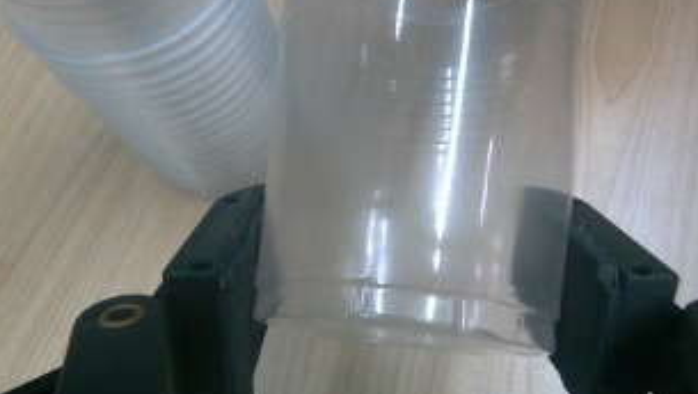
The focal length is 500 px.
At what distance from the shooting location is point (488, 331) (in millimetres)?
71

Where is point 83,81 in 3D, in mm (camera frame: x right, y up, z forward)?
(-73, 32, 138)

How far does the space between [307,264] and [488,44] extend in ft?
0.143

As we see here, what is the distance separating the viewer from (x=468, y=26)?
76 mm

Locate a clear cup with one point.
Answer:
(424, 163)

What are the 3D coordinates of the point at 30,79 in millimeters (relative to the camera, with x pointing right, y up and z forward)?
(-159, 59, 248)

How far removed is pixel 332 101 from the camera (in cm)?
7.8

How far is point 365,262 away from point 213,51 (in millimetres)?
95

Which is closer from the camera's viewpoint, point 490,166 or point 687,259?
point 490,166

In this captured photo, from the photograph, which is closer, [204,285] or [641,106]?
[204,285]

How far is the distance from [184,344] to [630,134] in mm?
198

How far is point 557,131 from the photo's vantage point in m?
0.079

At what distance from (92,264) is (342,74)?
6.76 inches

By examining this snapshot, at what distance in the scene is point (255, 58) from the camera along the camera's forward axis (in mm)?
160

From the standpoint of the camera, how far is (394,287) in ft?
0.233

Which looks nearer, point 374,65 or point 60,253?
point 374,65

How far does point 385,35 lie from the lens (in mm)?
75

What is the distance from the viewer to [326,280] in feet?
0.245
